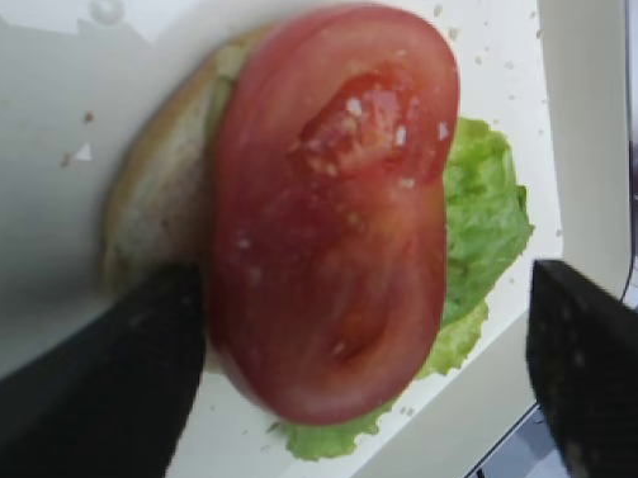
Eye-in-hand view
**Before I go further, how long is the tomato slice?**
89 mm.

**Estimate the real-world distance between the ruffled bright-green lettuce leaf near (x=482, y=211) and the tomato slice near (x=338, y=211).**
53 mm.

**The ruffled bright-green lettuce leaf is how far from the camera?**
168 mm.

